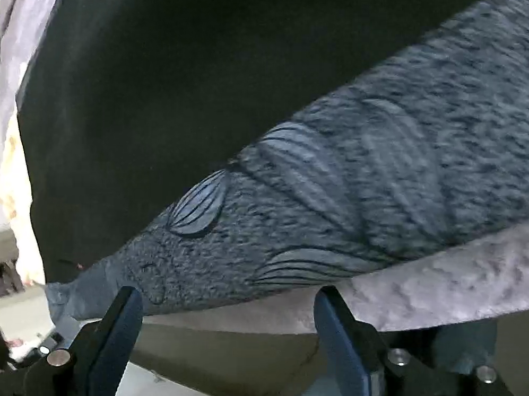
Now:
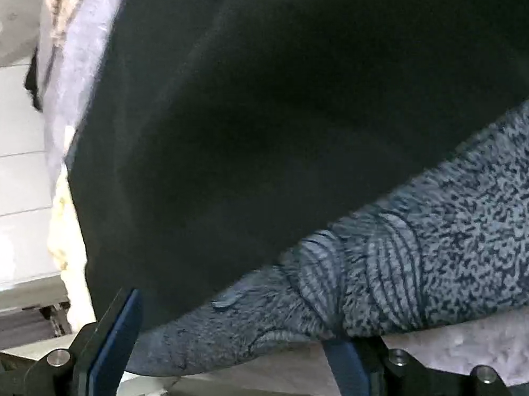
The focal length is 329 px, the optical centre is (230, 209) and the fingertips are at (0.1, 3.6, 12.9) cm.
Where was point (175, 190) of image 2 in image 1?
[126, 92]
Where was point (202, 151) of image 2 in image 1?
[154, 43]
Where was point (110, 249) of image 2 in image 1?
[54, 180]
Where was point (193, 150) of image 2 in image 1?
[145, 43]
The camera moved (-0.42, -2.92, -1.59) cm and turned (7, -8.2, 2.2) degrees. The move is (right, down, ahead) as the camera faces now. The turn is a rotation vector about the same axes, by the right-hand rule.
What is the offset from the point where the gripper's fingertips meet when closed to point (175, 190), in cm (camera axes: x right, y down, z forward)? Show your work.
Match in image 1: (126, 92)
Lens distortion: too large to triangulate
Depth by eye ~ 18.3 cm
Right of the camera = (x - centre x) * depth / focal length = (175 - 230) * 18.3 / 329 = -3.1 cm
Down from the camera = (y - centre y) * depth / focal length = (190 - 209) * 18.3 / 329 = -1.1 cm
Offset = (right, down, depth) - fingertips = (-3.1, -1.1, 18.3) - (0.1, 3.6, 12.9) = (-3.2, -4.7, 5.4) cm
Would the fingertips close on that exact spot? no
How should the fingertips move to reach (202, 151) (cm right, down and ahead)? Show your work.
Match in image 1: (154, 43)
Lens distortion: too large to triangulate
Depth by eye ~ 15.6 cm
Right of the camera = (x - centre x) * depth / focal length = (202 - 230) * 15.6 / 329 = -1.3 cm
Down from the camera = (y - centre y) * depth / focal length = (151 - 209) * 15.6 / 329 = -2.8 cm
Offset = (right, down, depth) - fingertips = (-1.3, -2.8, 15.6) - (0.1, 3.6, 12.9) = (-1.4, -6.4, 2.7) cm
Would the fingertips close on that exact spot? no
